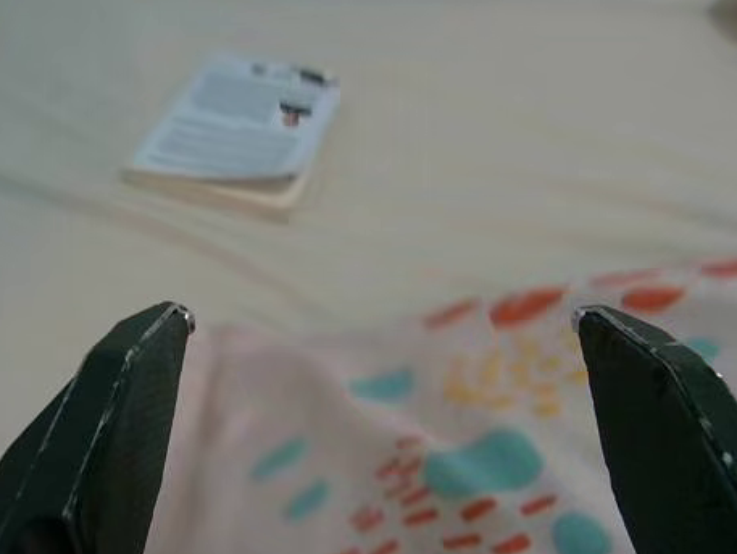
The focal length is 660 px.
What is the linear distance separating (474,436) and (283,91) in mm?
449

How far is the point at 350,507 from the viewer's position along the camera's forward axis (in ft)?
0.815

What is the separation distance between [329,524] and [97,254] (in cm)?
31.3

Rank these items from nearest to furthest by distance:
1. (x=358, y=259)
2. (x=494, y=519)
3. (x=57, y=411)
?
(x=57, y=411)
(x=494, y=519)
(x=358, y=259)

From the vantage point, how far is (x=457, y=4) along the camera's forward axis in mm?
801

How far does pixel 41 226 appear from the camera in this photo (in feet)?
1.605

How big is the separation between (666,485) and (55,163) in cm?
54.9

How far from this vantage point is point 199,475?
286 millimetres

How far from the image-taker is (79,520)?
0.068 meters

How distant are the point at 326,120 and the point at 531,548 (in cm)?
44.5

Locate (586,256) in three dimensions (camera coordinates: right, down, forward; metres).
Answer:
(0.169, -0.017, 0.525)

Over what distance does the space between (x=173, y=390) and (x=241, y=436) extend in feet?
0.608

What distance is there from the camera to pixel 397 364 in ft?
0.944

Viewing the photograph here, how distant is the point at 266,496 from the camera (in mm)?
263

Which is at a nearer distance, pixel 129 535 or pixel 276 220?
pixel 129 535

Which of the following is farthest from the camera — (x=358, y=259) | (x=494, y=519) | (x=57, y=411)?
(x=358, y=259)

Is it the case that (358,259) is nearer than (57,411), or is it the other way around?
(57,411)

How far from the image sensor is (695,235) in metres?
0.558

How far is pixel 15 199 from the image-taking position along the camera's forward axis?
50.5cm

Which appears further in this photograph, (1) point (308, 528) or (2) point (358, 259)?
(2) point (358, 259)

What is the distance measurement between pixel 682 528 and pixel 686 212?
21.76 inches

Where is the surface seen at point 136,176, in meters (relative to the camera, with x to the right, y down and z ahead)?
(-0.189, -0.081, 0.530)

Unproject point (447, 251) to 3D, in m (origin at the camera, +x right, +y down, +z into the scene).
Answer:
(0.060, -0.020, 0.511)
